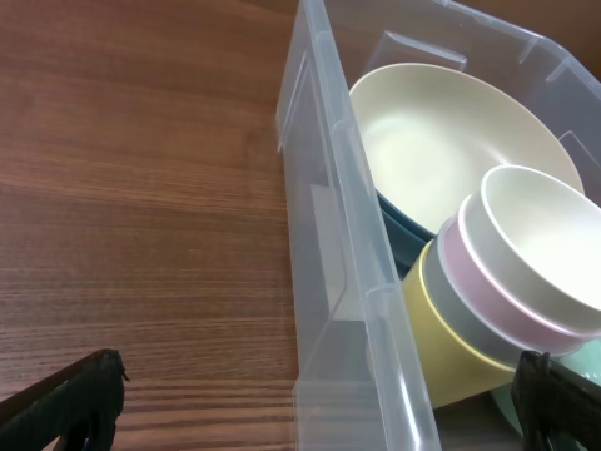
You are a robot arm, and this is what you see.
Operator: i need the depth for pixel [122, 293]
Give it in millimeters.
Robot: 234 millimeters
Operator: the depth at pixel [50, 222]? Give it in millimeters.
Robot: 249 millimeters
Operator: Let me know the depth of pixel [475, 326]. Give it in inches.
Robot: 6.2 inches
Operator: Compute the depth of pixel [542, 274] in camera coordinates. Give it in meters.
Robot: 0.133 meters
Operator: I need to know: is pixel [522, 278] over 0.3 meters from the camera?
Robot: no
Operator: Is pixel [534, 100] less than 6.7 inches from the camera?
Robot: no
